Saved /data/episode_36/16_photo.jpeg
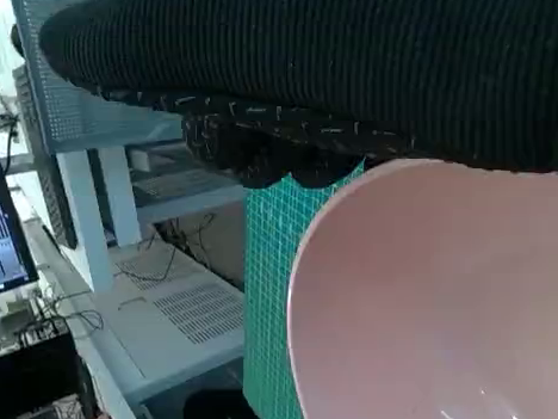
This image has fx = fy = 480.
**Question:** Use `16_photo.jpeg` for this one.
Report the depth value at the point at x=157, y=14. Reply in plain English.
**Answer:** Relative to the camera, the point at x=157, y=14 sits at a depth of 0.073 m.

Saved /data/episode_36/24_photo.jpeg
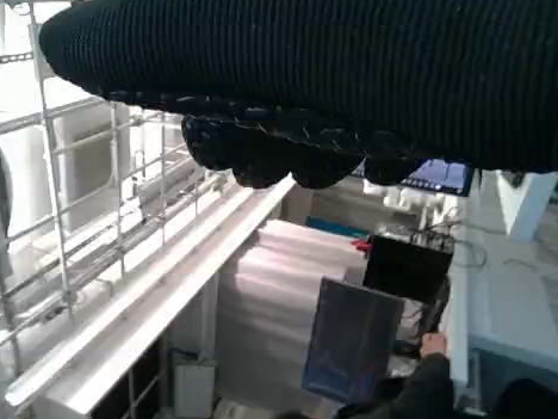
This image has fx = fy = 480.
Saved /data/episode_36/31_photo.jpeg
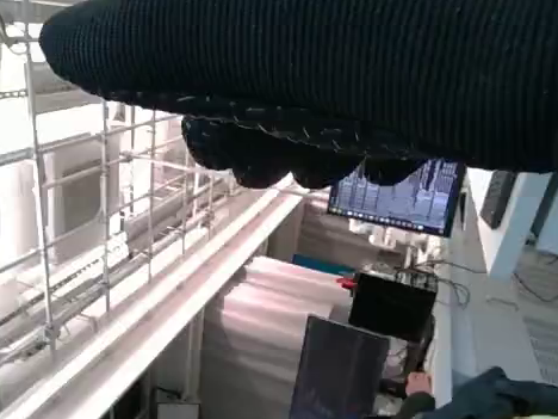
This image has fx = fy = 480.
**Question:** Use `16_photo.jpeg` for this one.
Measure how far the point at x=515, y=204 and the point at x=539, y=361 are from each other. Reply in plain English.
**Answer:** The point at x=515, y=204 and the point at x=539, y=361 sit about 0.062 m from each other.

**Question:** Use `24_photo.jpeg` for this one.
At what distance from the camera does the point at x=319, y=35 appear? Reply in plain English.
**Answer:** The point at x=319, y=35 appears at a camera distance of 0.064 m.

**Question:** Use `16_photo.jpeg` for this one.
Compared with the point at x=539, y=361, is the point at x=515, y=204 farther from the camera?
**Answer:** Nope

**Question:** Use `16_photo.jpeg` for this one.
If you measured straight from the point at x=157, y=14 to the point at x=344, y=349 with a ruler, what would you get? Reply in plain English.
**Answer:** The segment joining the point at x=157, y=14 and the point at x=344, y=349 has a length of 0.136 m.

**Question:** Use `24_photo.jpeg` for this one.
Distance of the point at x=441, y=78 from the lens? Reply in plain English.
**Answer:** From where the picture was taken, the point at x=441, y=78 is about 0.061 m away.

